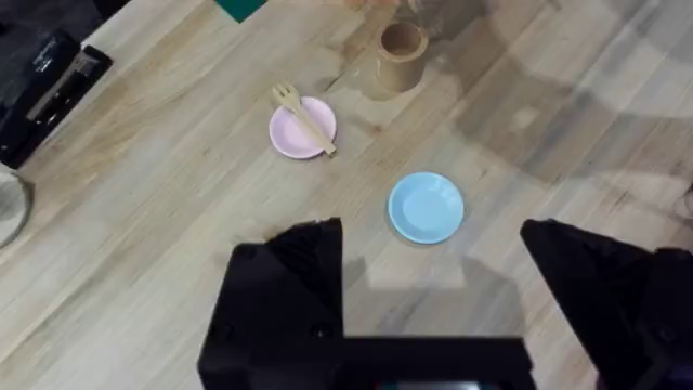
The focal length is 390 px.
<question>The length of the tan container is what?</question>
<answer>Roughly 3.0 in at its longest.</answer>
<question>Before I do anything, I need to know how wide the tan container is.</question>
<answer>Somewhere near 1.9 in.</answer>
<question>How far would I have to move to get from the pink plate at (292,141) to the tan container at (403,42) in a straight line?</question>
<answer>Approximately 6.8 in.</answer>
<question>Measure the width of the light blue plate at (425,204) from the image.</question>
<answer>3.2 in</answer>
